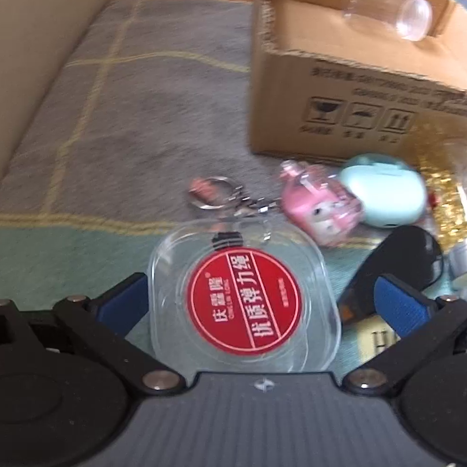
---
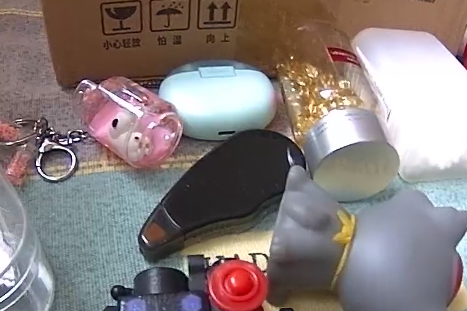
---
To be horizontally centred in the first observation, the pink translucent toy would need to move left.
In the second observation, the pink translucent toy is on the left.
